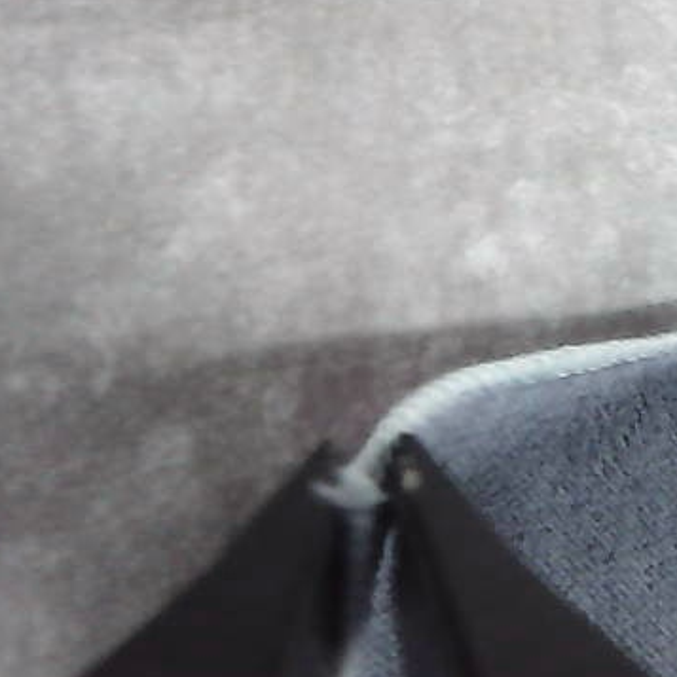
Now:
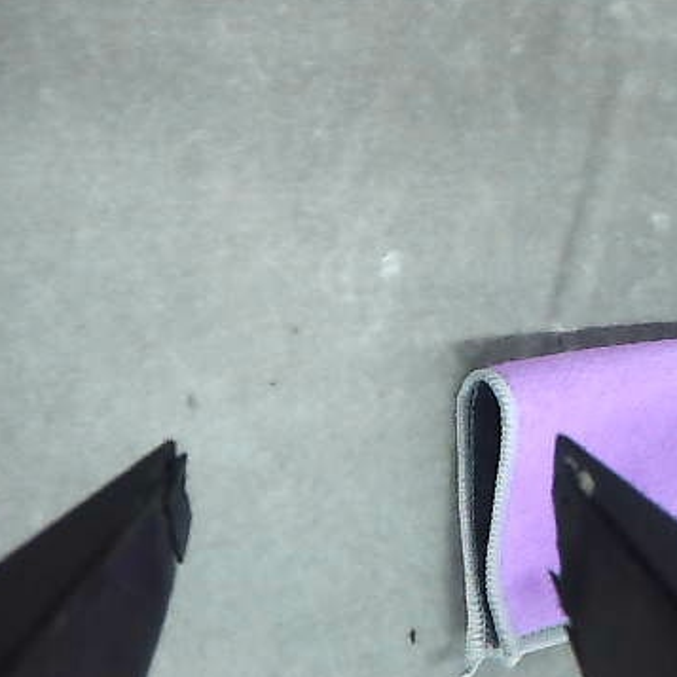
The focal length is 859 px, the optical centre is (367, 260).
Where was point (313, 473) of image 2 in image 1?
out of view
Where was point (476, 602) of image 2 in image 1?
out of view
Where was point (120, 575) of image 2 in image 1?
on the gripper
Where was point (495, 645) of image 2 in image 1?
out of view
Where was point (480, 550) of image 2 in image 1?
out of view
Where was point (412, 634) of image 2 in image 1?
out of view
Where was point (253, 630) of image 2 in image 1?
out of view
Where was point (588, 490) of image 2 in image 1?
on the gripper
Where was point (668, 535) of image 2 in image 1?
on the gripper
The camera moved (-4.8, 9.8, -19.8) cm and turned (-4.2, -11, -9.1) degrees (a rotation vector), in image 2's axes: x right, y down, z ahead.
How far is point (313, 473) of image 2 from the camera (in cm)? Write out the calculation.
Same point in image 1: out of view, so can't triangulate
Depth by eye ~ 31.0 cm
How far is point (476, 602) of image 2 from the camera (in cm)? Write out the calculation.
Same point in image 1: out of view, so can't triangulate
Depth by eye ~ 32.5 cm
